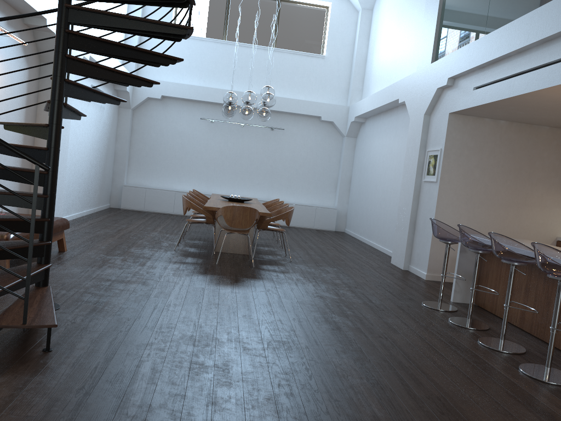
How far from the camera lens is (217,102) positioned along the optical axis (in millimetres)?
12535

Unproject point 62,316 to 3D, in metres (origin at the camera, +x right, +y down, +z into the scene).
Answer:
(-1.71, 0.83, 3.82)

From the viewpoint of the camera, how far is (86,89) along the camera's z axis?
4.19 m

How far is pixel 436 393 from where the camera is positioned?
3.18 m

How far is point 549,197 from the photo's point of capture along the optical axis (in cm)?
744

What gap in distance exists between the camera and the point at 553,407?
3.18m

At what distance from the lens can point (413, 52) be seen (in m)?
9.42

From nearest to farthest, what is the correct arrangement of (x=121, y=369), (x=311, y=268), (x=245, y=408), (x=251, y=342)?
(x=245, y=408) → (x=121, y=369) → (x=251, y=342) → (x=311, y=268)

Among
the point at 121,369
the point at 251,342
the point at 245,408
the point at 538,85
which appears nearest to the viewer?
the point at 245,408

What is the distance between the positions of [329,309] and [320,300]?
35 cm

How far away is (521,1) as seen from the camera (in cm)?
551

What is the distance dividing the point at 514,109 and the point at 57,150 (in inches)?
216

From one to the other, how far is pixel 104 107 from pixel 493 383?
32.4 feet

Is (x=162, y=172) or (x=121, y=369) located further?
(x=162, y=172)

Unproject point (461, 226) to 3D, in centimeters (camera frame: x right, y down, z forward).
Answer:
(184, 16, 494)

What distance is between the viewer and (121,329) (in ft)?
12.1

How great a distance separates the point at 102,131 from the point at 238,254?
17.4 feet

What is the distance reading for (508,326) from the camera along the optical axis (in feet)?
16.8

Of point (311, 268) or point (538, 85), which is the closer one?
point (538, 85)

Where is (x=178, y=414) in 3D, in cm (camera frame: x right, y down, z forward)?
(-53, 106, 253)

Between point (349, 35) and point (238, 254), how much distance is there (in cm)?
806

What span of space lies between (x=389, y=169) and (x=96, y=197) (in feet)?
21.5

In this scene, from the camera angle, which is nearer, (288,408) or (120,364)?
(288,408)
